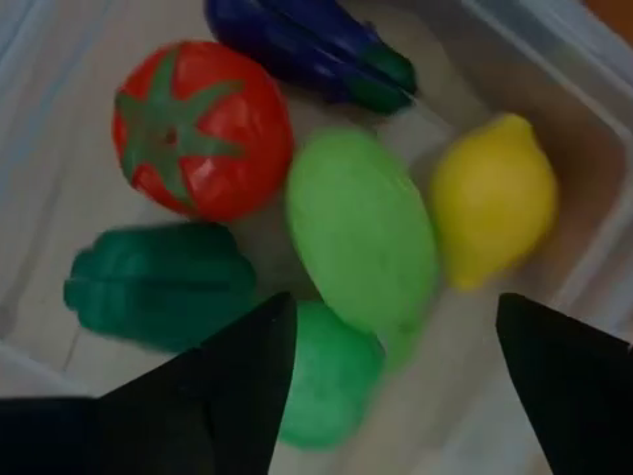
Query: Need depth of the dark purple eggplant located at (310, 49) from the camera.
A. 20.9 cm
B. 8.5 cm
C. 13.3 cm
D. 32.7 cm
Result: C
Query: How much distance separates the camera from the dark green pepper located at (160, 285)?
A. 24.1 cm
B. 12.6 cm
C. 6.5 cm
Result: B
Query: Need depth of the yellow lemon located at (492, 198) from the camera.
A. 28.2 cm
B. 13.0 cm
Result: B
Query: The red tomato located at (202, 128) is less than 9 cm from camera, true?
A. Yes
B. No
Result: B
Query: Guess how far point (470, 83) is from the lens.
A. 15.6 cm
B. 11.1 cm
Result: A
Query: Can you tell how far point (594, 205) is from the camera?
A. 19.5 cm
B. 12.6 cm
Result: B
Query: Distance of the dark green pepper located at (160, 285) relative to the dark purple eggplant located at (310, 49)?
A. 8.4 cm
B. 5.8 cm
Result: A
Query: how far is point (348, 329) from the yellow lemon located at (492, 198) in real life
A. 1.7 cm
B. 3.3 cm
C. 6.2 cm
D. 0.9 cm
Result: C
